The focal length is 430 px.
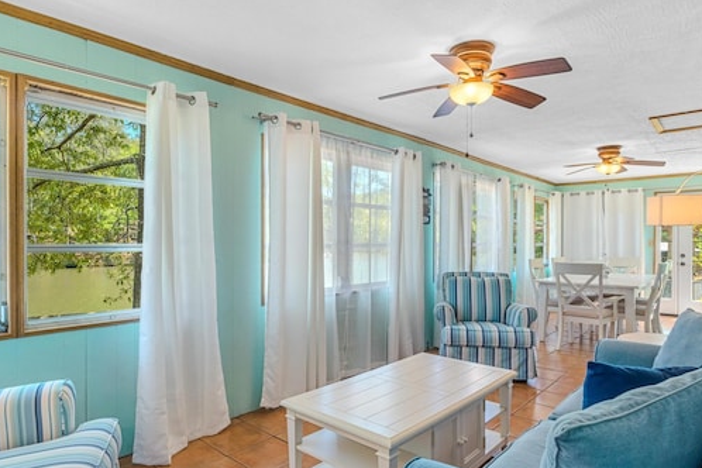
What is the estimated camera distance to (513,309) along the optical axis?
3.76 m

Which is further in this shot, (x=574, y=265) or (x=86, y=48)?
(x=574, y=265)

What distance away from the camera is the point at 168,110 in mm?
2432

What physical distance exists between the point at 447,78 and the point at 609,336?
3734mm

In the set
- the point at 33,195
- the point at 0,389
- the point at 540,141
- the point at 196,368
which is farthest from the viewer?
the point at 540,141

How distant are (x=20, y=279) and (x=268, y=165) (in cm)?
159

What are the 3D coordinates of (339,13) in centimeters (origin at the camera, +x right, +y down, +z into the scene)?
(-6, -104, 209)

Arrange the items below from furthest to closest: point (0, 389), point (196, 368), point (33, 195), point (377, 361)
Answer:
point (377, 361) > point (196, 368) > point (33, 195) > point (0, 389)

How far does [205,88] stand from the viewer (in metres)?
2.79

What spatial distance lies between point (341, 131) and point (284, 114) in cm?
76

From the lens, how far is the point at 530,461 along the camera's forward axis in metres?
1.41

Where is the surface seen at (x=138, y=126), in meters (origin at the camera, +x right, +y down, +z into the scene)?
(-1.25, -0.63, 2.57)

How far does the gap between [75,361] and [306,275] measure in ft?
4.92

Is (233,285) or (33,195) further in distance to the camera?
(233,285)

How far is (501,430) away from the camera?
8.01 feet

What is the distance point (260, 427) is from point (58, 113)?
7.03 feet

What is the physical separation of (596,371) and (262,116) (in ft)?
8.23

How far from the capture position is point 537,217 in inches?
285

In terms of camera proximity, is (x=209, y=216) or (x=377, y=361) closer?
(x=209, y=216)

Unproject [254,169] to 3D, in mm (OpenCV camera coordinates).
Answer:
(-679, -446, 3050)

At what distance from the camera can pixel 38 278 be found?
7.03 feet

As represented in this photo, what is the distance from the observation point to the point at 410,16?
2095 mm

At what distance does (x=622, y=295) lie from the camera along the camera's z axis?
470 centimetres
